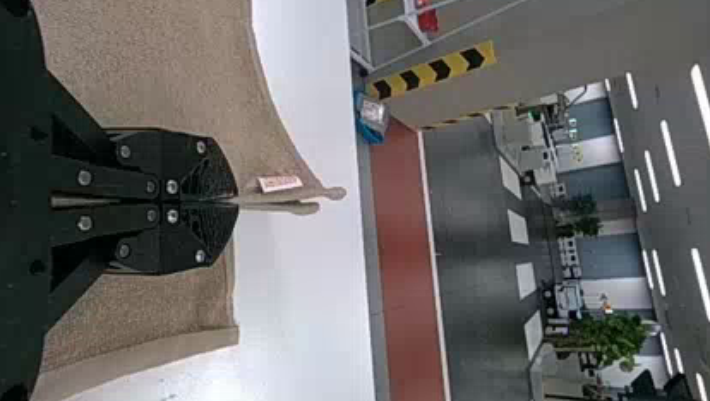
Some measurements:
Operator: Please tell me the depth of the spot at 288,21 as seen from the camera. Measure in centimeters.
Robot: around 44.1 cm
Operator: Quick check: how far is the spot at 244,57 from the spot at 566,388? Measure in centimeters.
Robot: around 683.6 cm
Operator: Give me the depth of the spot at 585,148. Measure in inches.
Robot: around 491.8 in
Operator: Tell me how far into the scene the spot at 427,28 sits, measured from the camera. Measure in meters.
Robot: around 1.976 m
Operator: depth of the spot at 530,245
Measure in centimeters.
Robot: around 775.3 cm
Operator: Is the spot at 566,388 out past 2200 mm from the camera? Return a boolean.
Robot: true
